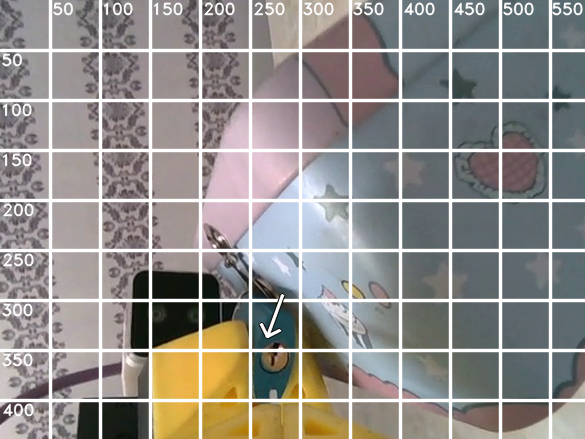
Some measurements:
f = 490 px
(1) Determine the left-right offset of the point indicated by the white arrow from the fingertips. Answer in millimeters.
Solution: Left: 4 millimetres.
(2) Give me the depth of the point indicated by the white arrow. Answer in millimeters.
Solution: Around 130 millimetres.
